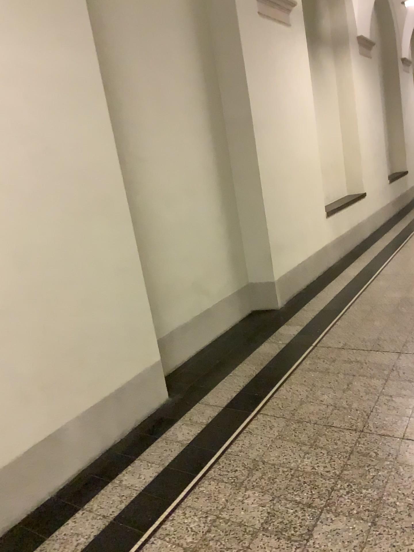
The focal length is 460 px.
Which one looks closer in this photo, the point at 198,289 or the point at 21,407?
the point at 21,407

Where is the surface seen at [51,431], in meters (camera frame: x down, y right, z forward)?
(0.82, -0.79, 2.34)

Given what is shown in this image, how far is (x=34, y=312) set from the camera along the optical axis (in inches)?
89.3

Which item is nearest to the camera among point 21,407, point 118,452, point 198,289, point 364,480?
point 364,480

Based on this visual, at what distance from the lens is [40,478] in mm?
2291

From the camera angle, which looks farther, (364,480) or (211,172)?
(211,172)

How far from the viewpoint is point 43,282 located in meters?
2.31

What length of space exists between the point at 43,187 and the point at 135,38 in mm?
1610

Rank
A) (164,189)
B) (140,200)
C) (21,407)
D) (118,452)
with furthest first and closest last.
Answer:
1. (164,189)
2. (140,200)
3. (118,452)
4. (21,407)

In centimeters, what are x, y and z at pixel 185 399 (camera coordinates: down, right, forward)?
(87, -14, 309)

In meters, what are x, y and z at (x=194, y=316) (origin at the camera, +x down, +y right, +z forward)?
(0.40, -0.10, 3.88)

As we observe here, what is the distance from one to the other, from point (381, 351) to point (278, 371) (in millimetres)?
741

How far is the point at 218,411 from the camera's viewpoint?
9.37 ft

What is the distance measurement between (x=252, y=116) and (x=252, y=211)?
2.87 ft

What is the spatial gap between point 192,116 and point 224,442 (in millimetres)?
2664

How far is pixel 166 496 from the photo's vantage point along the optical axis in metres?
2.15

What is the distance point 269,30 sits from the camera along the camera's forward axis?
457 cm

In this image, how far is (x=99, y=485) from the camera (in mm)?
2338

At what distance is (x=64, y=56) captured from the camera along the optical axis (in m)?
2.46

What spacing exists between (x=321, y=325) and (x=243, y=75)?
2345 mm

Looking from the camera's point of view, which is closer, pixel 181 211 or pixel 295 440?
pixel 295 440

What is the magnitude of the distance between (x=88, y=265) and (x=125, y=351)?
0.60 meters

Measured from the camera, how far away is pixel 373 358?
317cm
